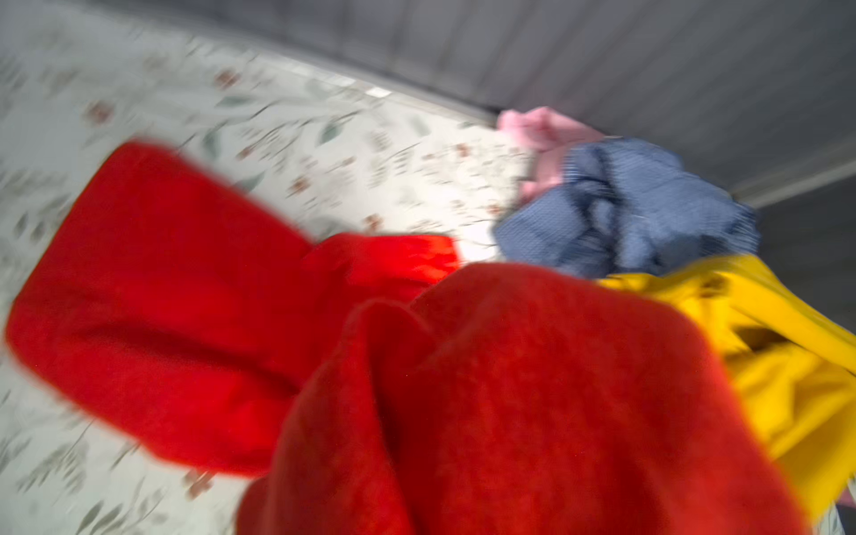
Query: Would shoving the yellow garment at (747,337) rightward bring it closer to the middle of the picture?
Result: no
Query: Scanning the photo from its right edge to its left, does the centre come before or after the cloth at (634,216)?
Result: after
